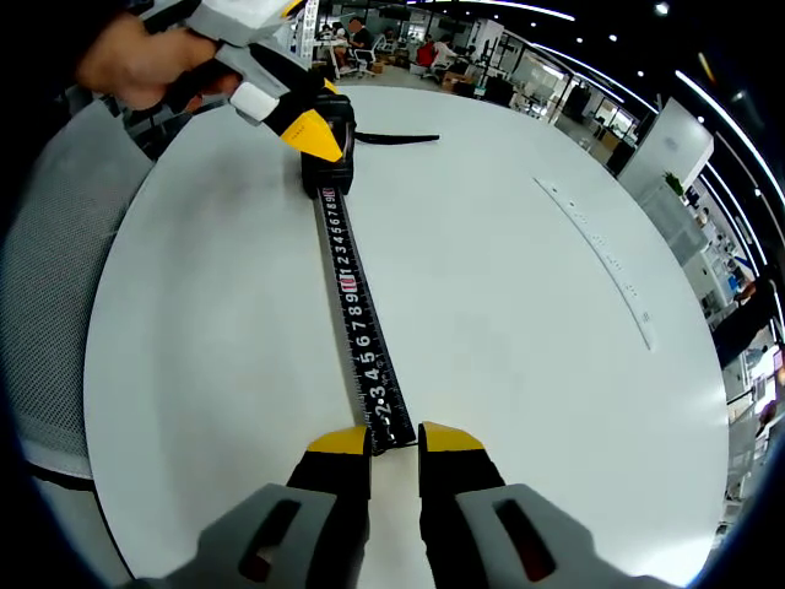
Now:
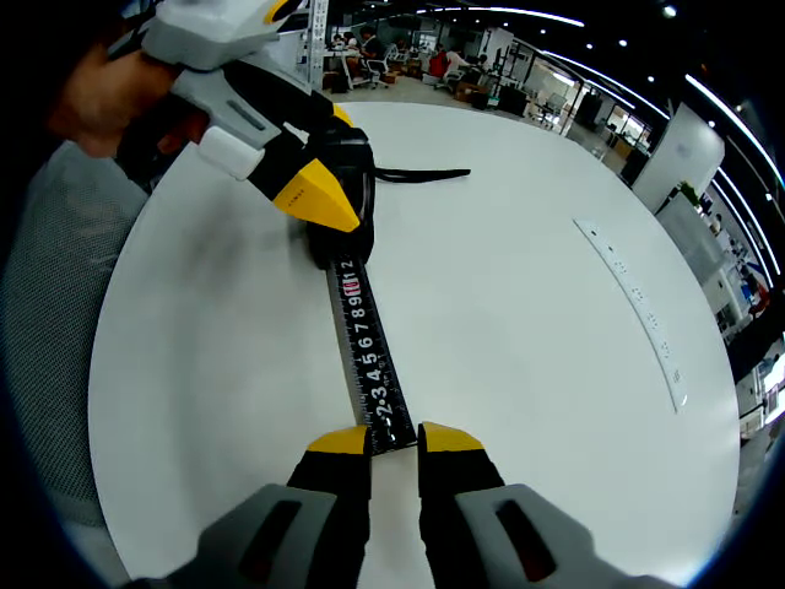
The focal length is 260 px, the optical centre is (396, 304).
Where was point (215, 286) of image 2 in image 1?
[221, 217]
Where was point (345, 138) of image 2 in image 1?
[333, 99]
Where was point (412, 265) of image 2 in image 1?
[389, 199]
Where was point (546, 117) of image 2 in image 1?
[533, 108]
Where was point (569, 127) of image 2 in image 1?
[557, 118]
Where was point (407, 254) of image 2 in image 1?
[385, 192]
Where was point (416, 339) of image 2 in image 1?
[390, 248]
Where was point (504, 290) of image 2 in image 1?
[468, 220]
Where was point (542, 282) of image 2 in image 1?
[505, 220]
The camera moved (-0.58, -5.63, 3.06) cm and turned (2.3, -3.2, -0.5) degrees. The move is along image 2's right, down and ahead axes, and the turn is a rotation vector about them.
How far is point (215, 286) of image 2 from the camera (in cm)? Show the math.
Match in image 1: (221, 217)
Lens distortion: too large to triangulate
Depth by eye ~ 16.1 cm
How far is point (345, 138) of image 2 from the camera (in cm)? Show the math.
Match in image 1: (333, 99)
Lens distortion: too large to triangulate
Depth by eye ~ 13.8 cm
